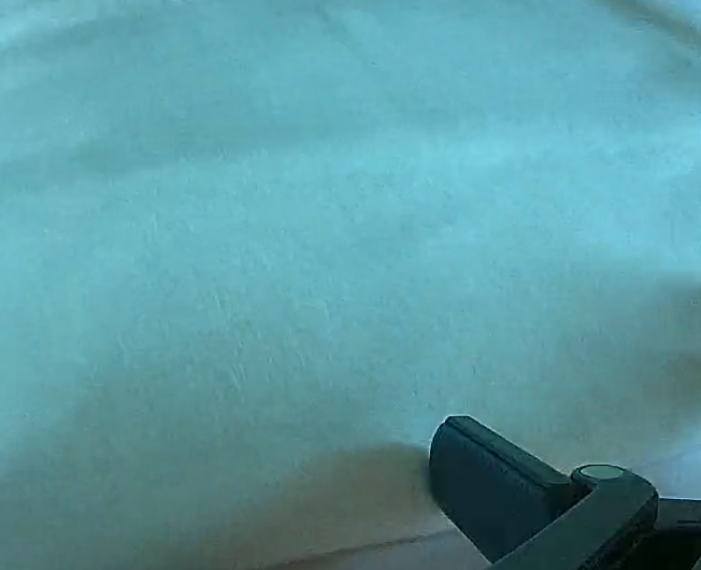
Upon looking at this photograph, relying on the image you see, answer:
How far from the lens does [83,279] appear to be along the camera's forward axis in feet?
0.556

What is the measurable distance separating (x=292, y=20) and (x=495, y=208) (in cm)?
13.0

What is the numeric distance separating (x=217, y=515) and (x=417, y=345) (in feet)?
0.189

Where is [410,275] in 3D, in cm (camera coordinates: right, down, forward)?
(1.4, -0.2, 18.6)

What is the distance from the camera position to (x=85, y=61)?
0.825 ft

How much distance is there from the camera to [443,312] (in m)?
0.178

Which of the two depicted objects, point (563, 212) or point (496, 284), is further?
point (563, 212)

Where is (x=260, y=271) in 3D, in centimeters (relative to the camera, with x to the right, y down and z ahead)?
(-2.0, -0.3, 18.0)

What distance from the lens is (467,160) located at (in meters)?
0.230

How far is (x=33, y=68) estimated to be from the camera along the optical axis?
0.244 m

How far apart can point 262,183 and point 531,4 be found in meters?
0.205

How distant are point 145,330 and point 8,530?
0.172 feet

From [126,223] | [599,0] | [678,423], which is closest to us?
[678,423]

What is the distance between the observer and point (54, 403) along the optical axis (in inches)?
5.58

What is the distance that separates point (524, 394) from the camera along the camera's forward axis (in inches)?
6.43

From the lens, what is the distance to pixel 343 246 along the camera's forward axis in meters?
0.191

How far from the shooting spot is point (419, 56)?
286 mm

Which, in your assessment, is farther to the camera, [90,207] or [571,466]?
[90,207]

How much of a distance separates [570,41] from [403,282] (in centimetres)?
18.7

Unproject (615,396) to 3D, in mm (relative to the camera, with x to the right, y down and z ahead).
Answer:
(58, 24, 166)

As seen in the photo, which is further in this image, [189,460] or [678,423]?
[678,423]

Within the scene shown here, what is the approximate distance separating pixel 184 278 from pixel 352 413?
50mm

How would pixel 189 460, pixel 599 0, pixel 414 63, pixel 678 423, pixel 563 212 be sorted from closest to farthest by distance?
pixel 189 460 < pixel 678 423 < pixel 563 212 < pixel 414 63 < pixel 599 0
